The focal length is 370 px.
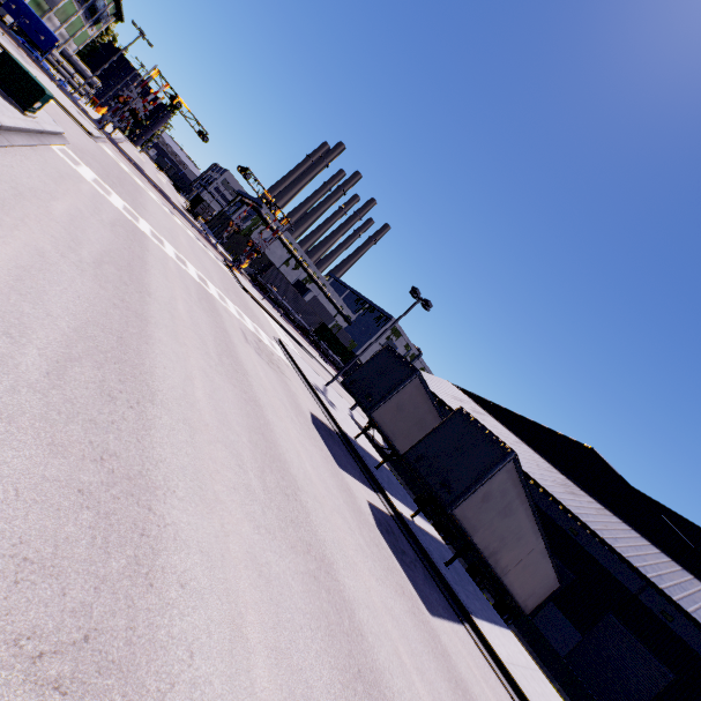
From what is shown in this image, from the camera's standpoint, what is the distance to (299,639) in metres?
4.38

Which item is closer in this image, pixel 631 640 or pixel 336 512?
pixel 336 512

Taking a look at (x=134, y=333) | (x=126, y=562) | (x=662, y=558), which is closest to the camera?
(x=126, y=562)

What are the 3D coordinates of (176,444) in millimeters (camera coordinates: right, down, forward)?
(-2530, 1351, 5353)

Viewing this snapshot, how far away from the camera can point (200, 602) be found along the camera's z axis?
141 inches

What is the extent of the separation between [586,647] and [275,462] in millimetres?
22004

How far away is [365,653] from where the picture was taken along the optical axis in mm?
5325

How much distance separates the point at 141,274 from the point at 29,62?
3483 centimetres

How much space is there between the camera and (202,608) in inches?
140

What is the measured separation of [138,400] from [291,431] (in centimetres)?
612

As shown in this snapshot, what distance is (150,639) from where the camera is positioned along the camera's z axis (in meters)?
2.93

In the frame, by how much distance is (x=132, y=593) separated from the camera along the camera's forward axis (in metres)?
3.09

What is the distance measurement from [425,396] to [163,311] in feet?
35.9

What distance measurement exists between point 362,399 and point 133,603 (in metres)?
12.9

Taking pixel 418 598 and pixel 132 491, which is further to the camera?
pixel 418 598

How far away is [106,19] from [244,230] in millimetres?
43252

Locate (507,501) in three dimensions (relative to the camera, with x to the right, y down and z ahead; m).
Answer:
(5.46, 5.26, 12.93)

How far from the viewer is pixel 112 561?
10.3 feet

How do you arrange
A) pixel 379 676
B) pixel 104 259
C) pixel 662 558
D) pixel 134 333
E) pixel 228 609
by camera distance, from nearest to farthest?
pixel 228 609, pixel 379 676, pixel 134 333, pixel 104 259, pixel 662 558

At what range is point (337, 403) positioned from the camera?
25440 millimetres

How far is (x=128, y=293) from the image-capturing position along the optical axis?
8457 millimetres

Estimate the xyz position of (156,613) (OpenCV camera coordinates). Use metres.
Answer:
(-1.64, 2.22, 3.13)
